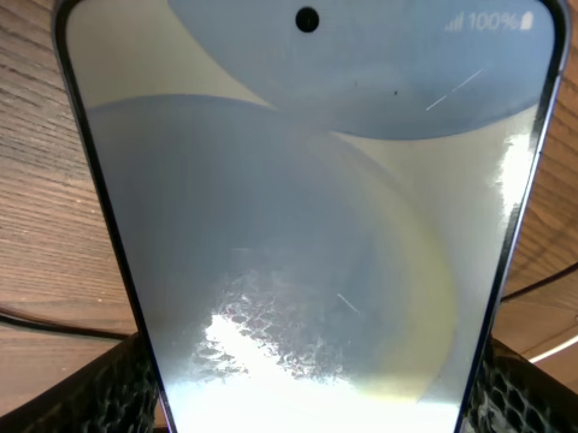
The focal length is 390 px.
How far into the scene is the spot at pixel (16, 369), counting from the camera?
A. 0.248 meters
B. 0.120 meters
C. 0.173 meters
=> A
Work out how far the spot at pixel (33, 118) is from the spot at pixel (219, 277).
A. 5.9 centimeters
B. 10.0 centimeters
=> B
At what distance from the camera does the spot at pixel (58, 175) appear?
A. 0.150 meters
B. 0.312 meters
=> A
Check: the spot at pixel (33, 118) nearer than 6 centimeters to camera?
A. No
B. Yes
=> A
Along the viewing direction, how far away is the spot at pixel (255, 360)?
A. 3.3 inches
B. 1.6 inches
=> A
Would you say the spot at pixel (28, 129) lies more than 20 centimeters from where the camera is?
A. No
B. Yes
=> A
